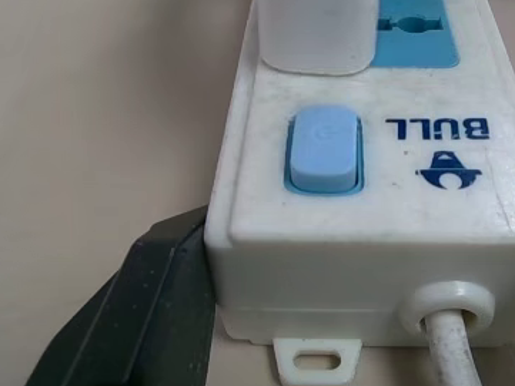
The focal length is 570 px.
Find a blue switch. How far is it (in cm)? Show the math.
Pixel: (325, 144)
Opposite edges: (287, 150), (360, 150)
Size in the image = 360 - 287 = 73 px
Actual size ≈ 1.2 cm
Distance = focal length * actual size / size in the image = 570 * 1.2 / 73 = 9.4 cm
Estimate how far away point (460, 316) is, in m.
0.092
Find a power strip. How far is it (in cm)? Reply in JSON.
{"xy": [385, 197], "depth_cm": 9.0}
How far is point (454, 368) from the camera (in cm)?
8.7
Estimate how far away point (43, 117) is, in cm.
14.7
